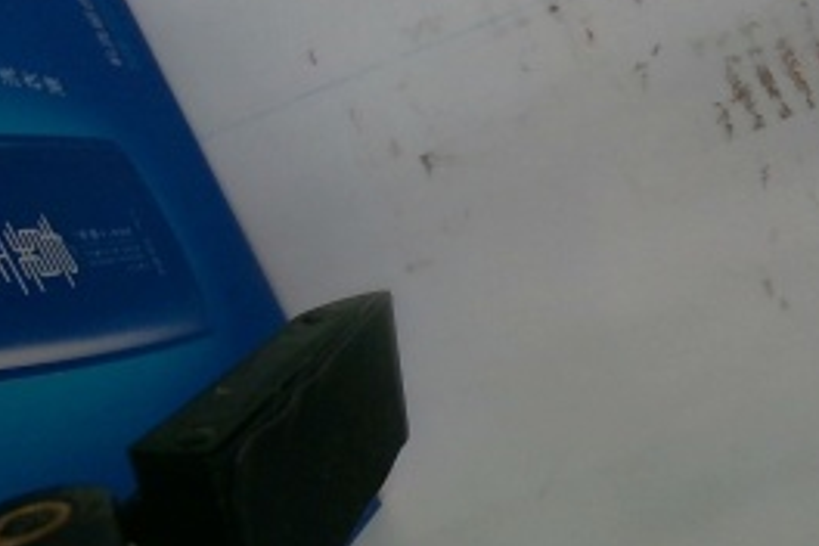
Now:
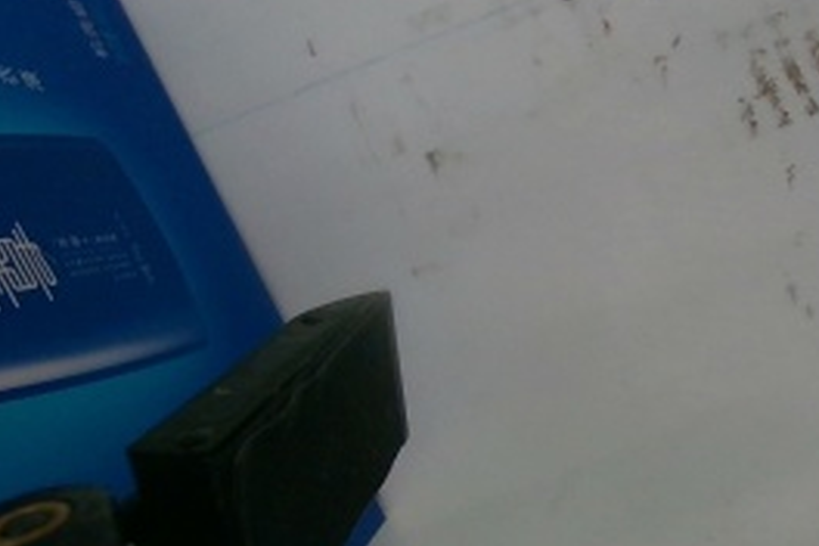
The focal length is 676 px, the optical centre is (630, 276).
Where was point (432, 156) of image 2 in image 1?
[426, 159]
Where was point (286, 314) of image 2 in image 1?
[288, 312]
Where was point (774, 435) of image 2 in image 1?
[751, 424]
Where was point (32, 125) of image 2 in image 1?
[54, 127]
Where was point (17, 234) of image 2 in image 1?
[42, 225]
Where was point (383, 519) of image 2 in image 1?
[378, 505]
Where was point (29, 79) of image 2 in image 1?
[52, 85]
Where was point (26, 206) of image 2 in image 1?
[47, 200]
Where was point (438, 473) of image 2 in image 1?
[432, 460]
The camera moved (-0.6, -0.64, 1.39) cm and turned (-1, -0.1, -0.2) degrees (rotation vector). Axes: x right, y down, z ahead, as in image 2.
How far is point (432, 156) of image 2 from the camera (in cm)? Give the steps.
Match in image 1: (426, 159)
Lens distortion: small
Without the rotation = (426, 159) rotated by (1, 0.1, 0.2) degrees = (427, 146)
Parallax in y = 146 - 156 = -10 px
Pixels from centre = 146 - 276 = -130 px
Depth = (focal length * move down - pixels from centre * move ahead) / parallax = (676 * (-0.64) - (-130) * 1.39) / (-10) = (-432.64 - (-180.7)) / (-10) = -251.94 / (-10) = 25.2 cm
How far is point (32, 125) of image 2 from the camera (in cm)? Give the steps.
Match in image 1: (54, 127)
Lens distortion: small
Without the rotation = (54, 127) rotated by (1, 0.1, 0.2) degrees = (54, 113)
Parallax in x = 54 - 32 = 22 px
Pixels from centre = 54 - 630 = -576 px
Depth = (focal length * move right - pixels from centre * move ahead) / parallax = (676 * (-0.6) - (-576) * 1.39) / 22 = (-405.6 - (-800.64)) / 22 = 395.04 / 22 = 18.0 cm
